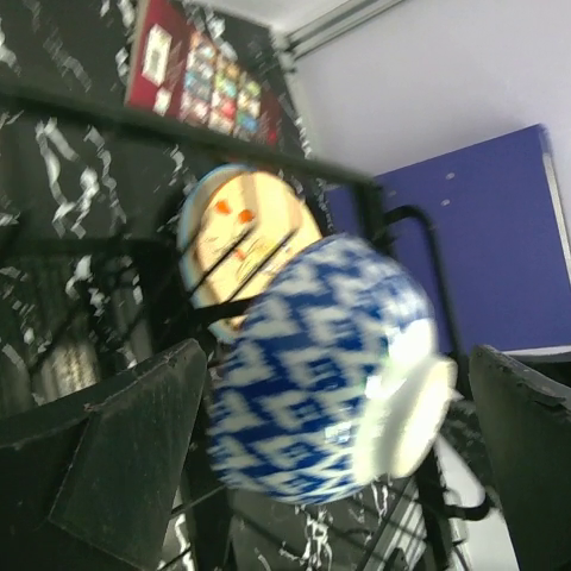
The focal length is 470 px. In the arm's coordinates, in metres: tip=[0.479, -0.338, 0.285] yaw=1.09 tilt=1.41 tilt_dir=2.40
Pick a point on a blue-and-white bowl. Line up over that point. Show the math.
Blue-and-white bowl: pixel (320, 381)
Where the gripper would land: (333, 350)
Gap right in the image ≈ 0.000 m
Gap up in the image ≈ -0.009 m
Image right, in the arm's axes = (cos(yaw), sin(yaw)) = (cos(1.09), sin(1.09)) = (0.462, 0.887)
Image up, in the arm's axes = (-sin(yaw), cos(yaw)) = (-0.887, 0.462)
Move = gap right × image right + gap up × image up = 0.000 × (0.462, 0.887) + (-0.009) × (-0.887, 0.462) = (0.008, -0.004) m
Target = tip + move = (0.479, -0.338) + (0.008, -0.004) = (0.487, -0.342) m
Distance to move = √(0.008² + (-0.004)²) = 0.009 m
Lined up before moving (within 0.02 m)? 0.009 < 0.02, so yes
